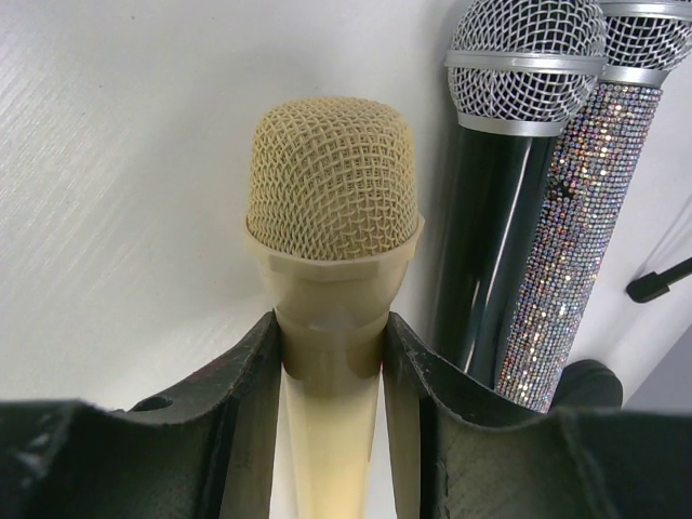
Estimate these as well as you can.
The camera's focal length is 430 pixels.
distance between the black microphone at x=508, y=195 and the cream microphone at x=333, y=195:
3 inches
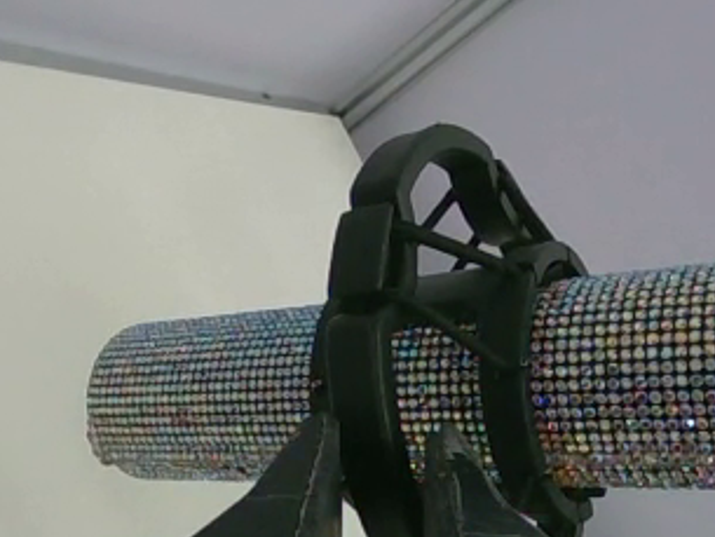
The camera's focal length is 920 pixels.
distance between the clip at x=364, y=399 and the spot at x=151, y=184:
22 inches
